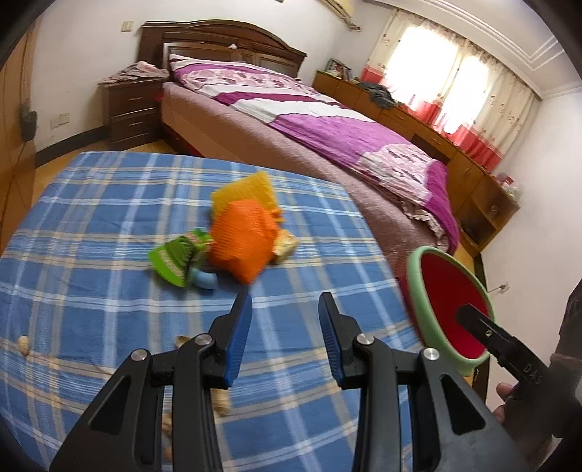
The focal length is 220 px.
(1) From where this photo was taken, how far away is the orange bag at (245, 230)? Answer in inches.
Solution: 8.5
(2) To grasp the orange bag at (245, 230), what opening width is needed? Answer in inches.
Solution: 2.7
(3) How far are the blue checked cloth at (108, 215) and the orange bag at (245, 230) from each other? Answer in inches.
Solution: 7.5
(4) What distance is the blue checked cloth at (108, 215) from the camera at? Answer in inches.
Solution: 8.5
